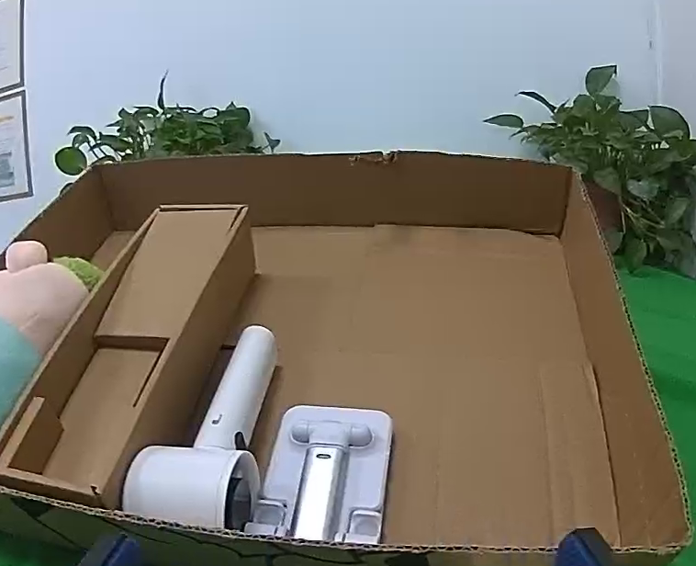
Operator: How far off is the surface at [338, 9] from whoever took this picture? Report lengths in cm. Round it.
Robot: 127
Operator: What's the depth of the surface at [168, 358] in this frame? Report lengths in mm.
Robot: 310
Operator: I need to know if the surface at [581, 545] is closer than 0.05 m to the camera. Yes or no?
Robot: no
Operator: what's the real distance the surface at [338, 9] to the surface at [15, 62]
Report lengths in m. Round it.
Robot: 0.99
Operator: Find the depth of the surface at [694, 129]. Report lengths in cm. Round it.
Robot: 98
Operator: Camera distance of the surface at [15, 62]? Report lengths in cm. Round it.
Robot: 143
